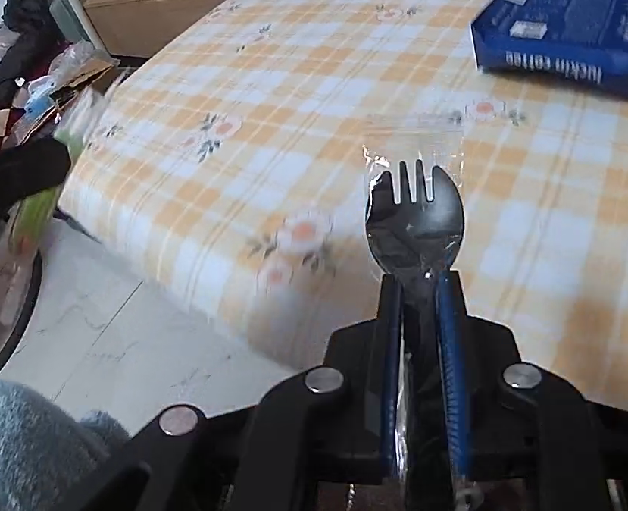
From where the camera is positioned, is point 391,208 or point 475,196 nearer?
point 391,208

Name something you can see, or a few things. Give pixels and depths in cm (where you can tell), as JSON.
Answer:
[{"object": "fluffy blue sleeve", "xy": [16, 447]}, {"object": "blue coffee box", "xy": [569, 38], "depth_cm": 28.5}]

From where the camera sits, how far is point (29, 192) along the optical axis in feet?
0.472

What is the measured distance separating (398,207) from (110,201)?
1.205 ft

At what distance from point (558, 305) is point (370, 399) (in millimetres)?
181

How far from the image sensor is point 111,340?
1.022m

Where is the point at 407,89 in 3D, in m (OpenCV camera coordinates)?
(0.077, -0.140, 0.372)

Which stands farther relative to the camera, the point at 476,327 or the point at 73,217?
the point at 73,217

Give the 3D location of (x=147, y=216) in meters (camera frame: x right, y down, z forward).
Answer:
(-0.146, -0.029, 0.389)

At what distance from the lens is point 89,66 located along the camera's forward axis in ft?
3.614

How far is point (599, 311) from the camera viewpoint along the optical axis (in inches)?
8.22

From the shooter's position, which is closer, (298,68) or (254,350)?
(254,350)

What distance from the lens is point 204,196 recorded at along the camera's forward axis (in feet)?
1.235

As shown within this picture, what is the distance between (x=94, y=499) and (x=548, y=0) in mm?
439

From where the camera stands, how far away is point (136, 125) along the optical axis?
0.503 m

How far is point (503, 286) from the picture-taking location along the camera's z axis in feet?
0.787

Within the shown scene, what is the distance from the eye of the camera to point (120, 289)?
1.111 m

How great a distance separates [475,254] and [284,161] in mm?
177
